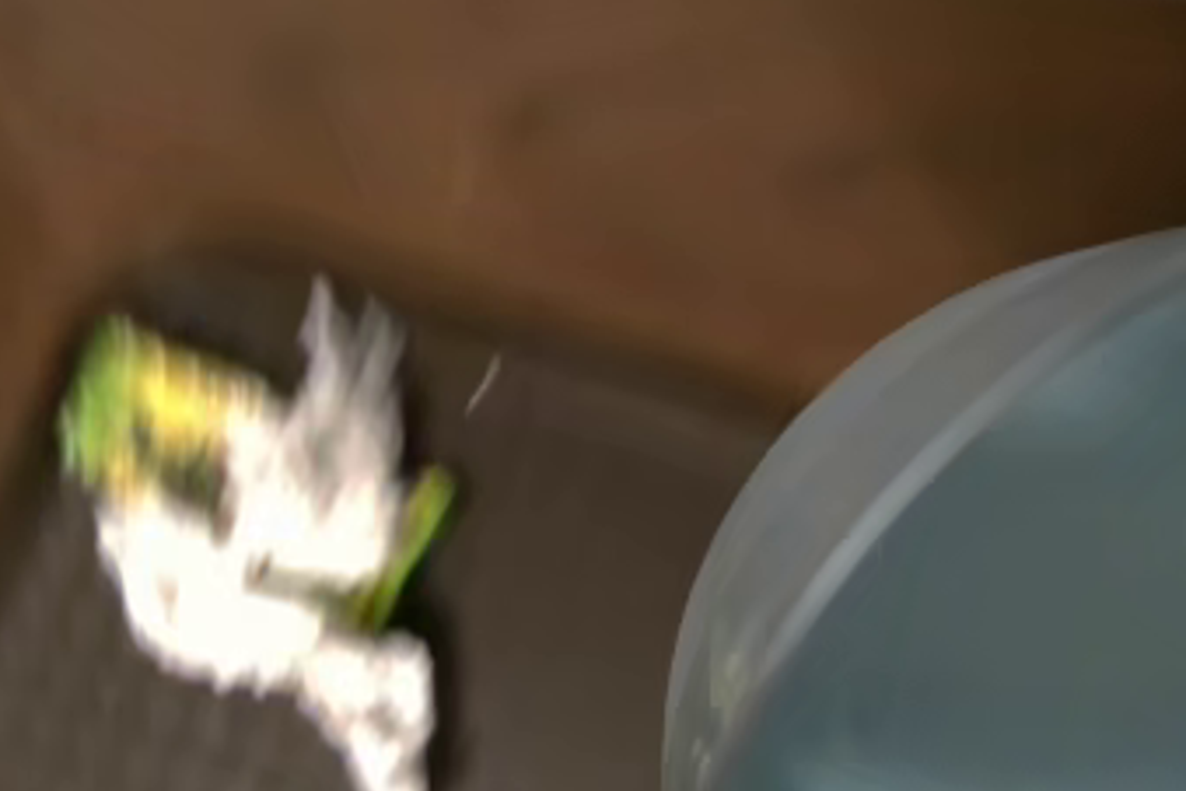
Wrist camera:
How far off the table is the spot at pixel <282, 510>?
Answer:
3.5 cm
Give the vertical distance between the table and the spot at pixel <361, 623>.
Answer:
2.0 cm
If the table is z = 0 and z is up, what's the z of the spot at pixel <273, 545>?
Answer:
3.2 cm
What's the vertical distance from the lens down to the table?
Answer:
37.5 cm
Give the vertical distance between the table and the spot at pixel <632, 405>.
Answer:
0.0 cm
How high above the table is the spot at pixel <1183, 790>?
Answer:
22.6 cm
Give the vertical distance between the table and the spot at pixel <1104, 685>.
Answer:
23.4 cm
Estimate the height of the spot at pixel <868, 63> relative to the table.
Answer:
0.0 cm
